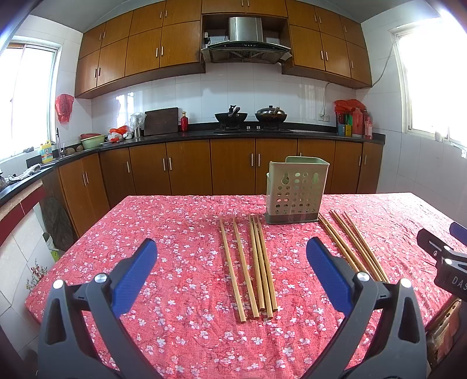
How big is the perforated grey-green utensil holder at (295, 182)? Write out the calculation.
Real size ≈ 15.4 cm
Opposite edges: (295, 223), (298, 156)
Apparent size = √((298 − 295)² + (223 − 156)²) = 67 px
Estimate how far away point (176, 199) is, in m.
0.52
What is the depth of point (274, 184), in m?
0.35
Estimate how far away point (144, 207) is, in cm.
46.6
